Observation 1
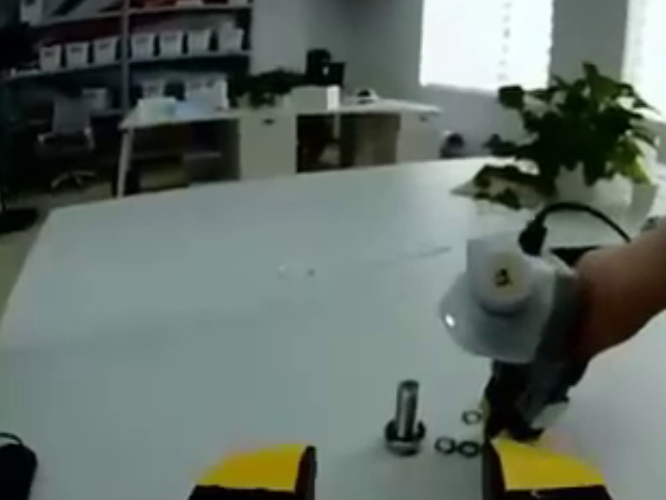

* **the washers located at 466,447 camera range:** 357 millimeters
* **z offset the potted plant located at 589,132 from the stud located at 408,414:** 561 millimeters
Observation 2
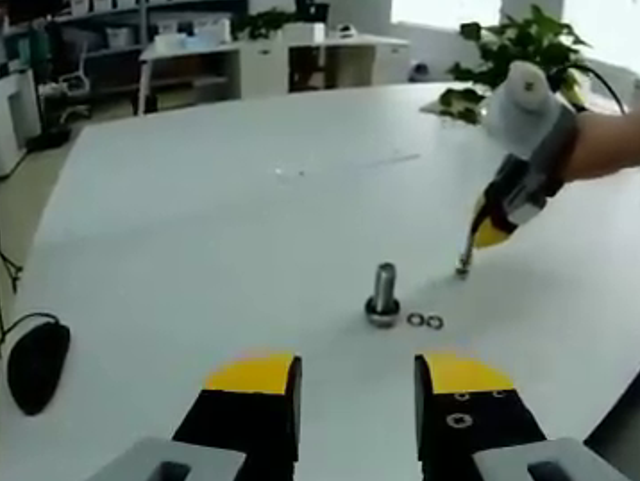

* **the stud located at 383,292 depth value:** 358 millimeters
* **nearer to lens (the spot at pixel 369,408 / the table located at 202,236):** the spot at pixel 369,408
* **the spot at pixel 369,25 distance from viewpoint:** 4336 millimeters
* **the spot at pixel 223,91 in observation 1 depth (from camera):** 3190 millimeters
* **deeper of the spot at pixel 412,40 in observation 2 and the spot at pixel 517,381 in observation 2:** the spot at pixel 412,40 in observation 2
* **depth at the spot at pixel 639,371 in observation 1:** 424 millimeters
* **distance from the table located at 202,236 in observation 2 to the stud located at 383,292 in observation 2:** 271 millimeters
